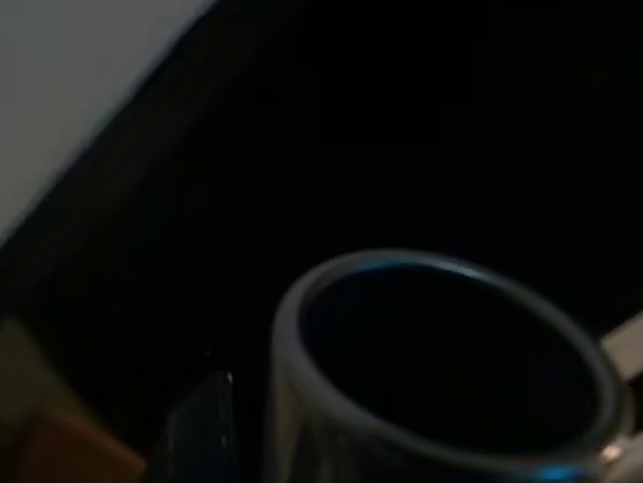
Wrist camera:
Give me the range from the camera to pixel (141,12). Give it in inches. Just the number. 11.3
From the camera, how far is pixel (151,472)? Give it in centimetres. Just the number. 8.7
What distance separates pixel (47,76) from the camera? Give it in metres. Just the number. 0.287
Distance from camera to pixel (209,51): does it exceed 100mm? Yes.
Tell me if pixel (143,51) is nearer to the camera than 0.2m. No.
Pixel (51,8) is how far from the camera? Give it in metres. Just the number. 0.268
